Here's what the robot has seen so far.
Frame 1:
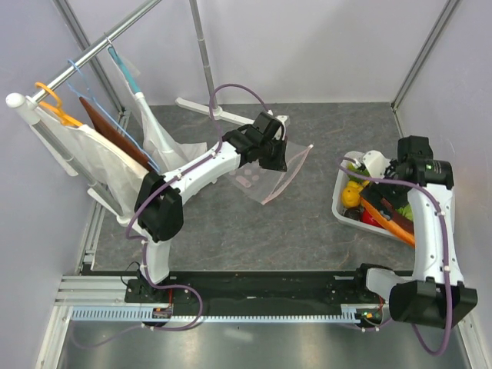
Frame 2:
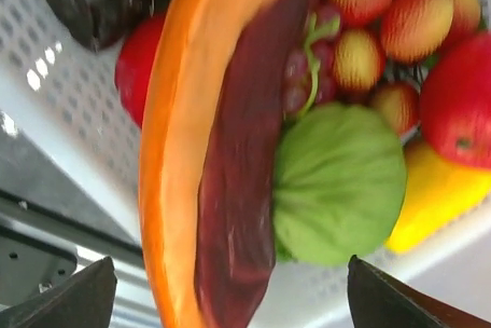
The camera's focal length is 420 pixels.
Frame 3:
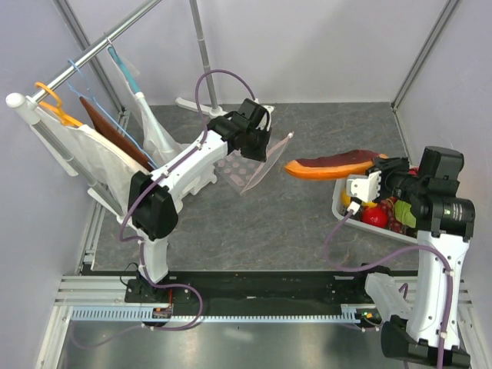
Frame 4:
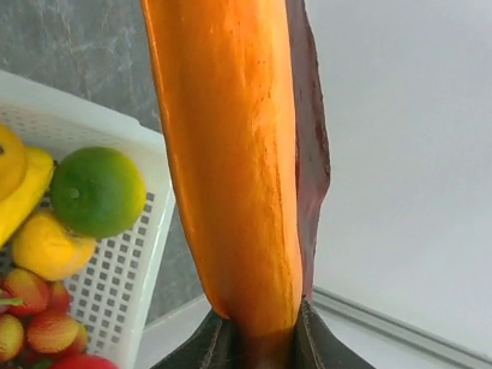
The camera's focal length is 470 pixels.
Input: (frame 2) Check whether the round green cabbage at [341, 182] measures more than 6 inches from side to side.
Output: No
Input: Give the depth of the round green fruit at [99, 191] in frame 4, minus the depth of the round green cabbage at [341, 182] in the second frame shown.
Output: 5.4 inches
